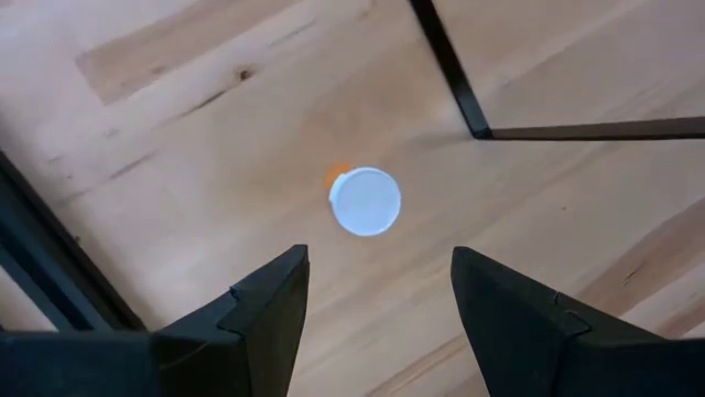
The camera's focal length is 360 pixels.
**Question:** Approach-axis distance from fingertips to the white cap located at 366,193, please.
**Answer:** Approximately 0.031 m.

